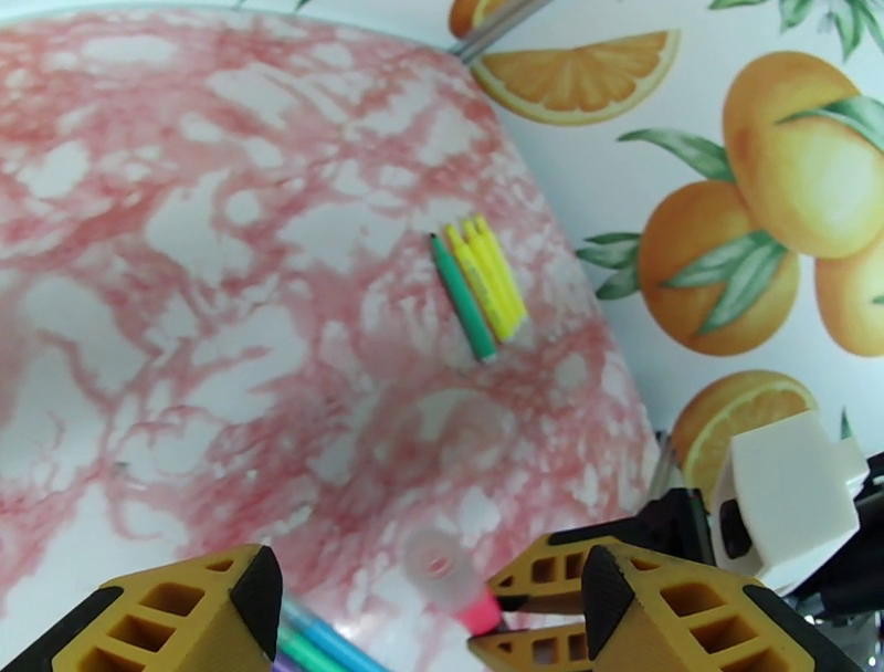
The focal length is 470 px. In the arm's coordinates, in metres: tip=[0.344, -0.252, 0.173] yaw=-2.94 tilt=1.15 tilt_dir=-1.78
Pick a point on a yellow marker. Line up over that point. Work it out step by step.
Yellow marker: at (504, 269)
Going straight down, the gripper lands at: (215, 558)
Error right in the image ≈ 0.222 m
Error up in the image ≈ 0.283 m
Image right, in the arm's axes = (cos(yaw), sin(yaw)) = (cos(-2.94), sin(-2.94)) = (-0.980, -0.200)
Image up, in the arm's axes = (-sin(yaw), cos(yaw)) = (0.200, -0.980)
Move = error right · image right + error up · image up = 0.222 · (-0.980, -0.200) + 0.283 · (0.200, -0.980) = (-0.161, -0.322) m
Goal = tip + move = (0.344, -0.252) + (-0.161, -0.322) = (0.183, -0.574) m
Distance to move = √((-0.161)² + (-0.322)²) = 0.360 m
Already lined up (within 0.02 m)? 0.360 ≥ 0.02, so no
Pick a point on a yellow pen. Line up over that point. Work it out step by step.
Yellow pen: at (462, 250)
Going straight down, the gripper lands at: (215, 558)
Error right in the image ≈ 0.168 m
Error up in the image ≈ 0.278 m
Image right, in the arm's axes = (cos(yaw), sin(yaw)) = (cos(-2.94), sin(-2.94)) = (-0.980, -0.200)
Image up, in the arm's axes = (-sin(yaw), cos(yaw)) = (0.200, -0.980)
Move = error right · image right + error up · image up = 0.168 · (-0.980, -0.200) + 0.278 · (0.200, -0.980) = (-0.109, -0.306) m
Goal = tip + move = (0.344, -0.252) + (-0.109, -0.306) = (0.235, -0.558) m
Distance to move = √((-0.109)² + (-0.306)²) = 0.325 m
Already lined up (within 0.02 m)? 0.325 ≥ 0.02, so no
